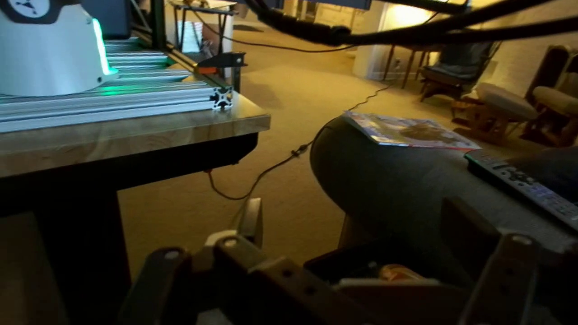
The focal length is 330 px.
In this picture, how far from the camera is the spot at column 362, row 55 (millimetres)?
4045
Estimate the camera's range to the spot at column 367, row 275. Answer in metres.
0.458
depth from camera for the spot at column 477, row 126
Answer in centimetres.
275.2
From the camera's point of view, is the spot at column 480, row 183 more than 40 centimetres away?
yes
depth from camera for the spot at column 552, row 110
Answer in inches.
106.8
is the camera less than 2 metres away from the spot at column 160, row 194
yes
